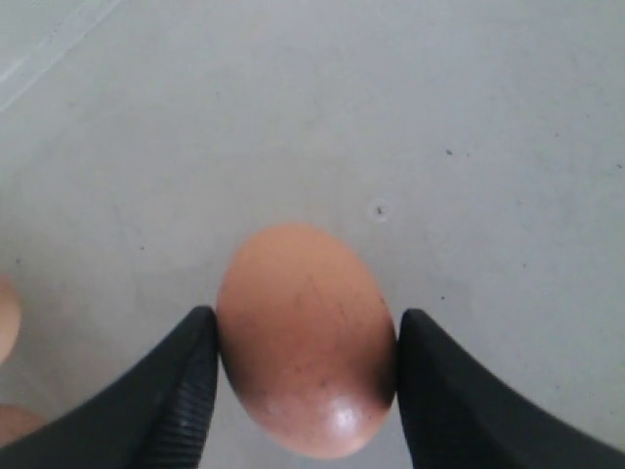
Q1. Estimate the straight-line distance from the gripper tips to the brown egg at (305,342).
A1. 1.6 centimetres

